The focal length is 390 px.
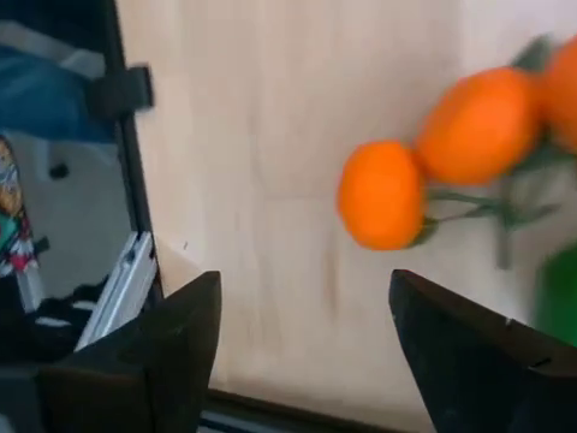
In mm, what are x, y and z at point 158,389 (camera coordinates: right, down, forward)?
(-21, 28, 61)

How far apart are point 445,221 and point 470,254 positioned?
0.018 meters

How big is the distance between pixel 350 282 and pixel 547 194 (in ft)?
0.307

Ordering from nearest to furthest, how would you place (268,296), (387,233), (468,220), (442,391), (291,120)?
(442,391), (387,233), (468,220), (291,120), (268,296)

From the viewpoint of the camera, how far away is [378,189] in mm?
143

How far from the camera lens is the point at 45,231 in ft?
4.838

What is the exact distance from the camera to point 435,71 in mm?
168

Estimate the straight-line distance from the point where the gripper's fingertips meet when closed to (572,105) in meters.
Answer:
0.090

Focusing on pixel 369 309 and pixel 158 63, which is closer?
pixel 369 309

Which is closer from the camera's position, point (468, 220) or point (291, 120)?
point (468, 220)

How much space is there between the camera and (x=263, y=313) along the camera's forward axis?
0.755ft

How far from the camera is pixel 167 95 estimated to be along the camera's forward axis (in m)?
0.229

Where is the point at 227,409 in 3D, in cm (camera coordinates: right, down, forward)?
(-3.8, 12.2, 24.1)

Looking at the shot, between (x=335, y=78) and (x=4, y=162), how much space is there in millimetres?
1644

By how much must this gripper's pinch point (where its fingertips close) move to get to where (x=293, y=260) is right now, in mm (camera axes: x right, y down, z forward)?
(-2, 5, 105)

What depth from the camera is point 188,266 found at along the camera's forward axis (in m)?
0.248

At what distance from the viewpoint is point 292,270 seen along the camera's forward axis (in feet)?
0.709

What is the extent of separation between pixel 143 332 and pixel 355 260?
0.145 meters

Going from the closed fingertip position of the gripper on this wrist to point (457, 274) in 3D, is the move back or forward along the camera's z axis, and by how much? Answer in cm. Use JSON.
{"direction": "forward", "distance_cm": 7.1}

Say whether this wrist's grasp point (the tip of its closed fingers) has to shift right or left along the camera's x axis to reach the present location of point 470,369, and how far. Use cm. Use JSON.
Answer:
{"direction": "right", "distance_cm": 2.9}

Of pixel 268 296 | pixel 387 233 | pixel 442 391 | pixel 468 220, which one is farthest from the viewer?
pixel 268 296

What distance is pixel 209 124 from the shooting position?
22.0 centimetres

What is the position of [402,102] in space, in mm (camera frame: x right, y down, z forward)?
(50, -50, 176)

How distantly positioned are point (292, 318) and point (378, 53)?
14.4 centimetres

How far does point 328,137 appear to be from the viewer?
193 millimetres

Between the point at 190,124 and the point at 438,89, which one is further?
the point at 190,124

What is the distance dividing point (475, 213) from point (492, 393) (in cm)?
11.9
